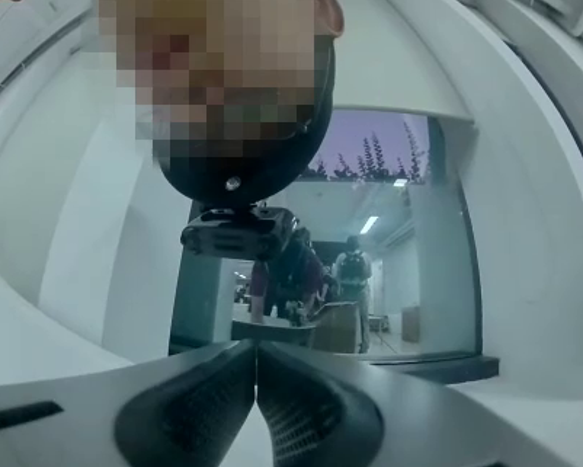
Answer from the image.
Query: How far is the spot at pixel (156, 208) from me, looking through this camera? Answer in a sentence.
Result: The z-distance from the camera to the spot at pixel (156, 208) is 381 mm.
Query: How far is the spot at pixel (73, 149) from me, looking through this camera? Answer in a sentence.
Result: The z-distance from the camera to the spot at pixel (73, 149) is 578 mm.
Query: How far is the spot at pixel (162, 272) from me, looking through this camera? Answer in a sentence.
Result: The z-distance from the camera to the spot at pixel (162, 272) is 406 mm.
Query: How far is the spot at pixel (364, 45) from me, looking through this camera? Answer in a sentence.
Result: The z-distance from the camera to the spot at pixel (364, 45) is 645 mm.
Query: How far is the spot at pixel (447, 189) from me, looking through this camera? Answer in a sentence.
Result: The z-distance from the camera to the spot at pixel (447, 189) is 713 mm.
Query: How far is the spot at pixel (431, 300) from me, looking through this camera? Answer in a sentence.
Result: The z-distance from the camera to the spot at pixel (431, 300) is 765 mm.
